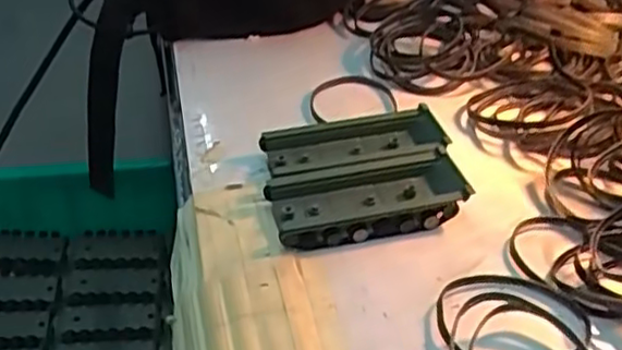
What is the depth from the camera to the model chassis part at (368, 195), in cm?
38.4
